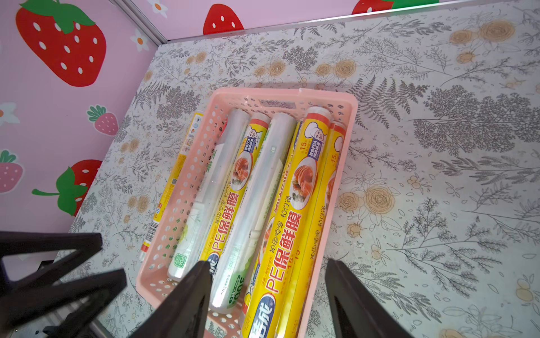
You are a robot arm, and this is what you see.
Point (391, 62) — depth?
Close to 34.2 centimeters.
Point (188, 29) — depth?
Close to 60.9 centimeters.
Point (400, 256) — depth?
Close to 25.2 centimeters.
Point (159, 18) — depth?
Close to 61.1 centimeters.
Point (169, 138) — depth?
Close to 49.8 centimeters.
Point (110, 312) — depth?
Close to 39.5 centimeters.
